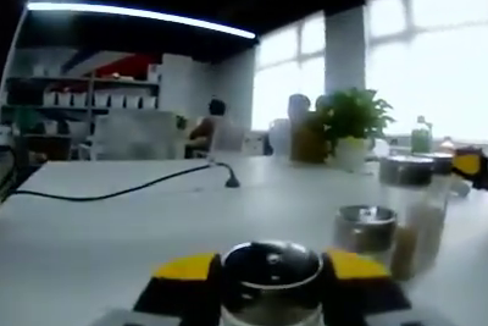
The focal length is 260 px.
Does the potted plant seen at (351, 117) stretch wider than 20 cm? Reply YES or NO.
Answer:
YES
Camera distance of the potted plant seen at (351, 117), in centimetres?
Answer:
That's 105.9 cm.
